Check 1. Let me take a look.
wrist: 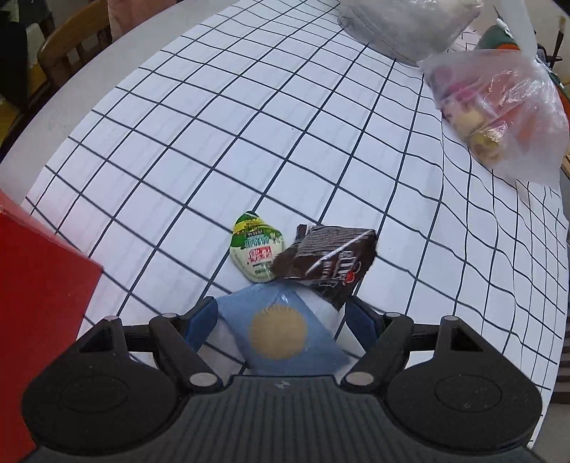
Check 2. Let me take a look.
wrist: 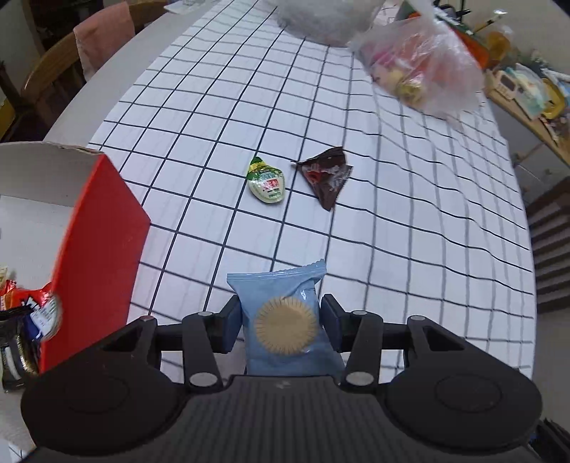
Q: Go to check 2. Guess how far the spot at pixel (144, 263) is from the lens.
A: 0.22m or so.
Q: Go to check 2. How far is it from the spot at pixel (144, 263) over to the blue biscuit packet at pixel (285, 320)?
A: roughly 0.16m
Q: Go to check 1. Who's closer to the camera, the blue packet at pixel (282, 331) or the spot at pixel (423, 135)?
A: That would be the blue packet at pixel (282, 331).
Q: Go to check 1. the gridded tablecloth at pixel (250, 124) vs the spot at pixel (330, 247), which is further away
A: The gridded tablecloth at pixel (250, 124) is farther.
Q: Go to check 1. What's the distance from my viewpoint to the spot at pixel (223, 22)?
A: Its depth is about 0.28m.
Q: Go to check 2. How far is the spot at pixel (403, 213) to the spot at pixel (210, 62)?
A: That's roughly 0.35m.
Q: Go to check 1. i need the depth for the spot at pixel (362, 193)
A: 0.21m from the camera.
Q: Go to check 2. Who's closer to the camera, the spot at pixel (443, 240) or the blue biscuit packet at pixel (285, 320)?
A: The blue biscuit packet at pixel (285, 320) is closer to the camera.
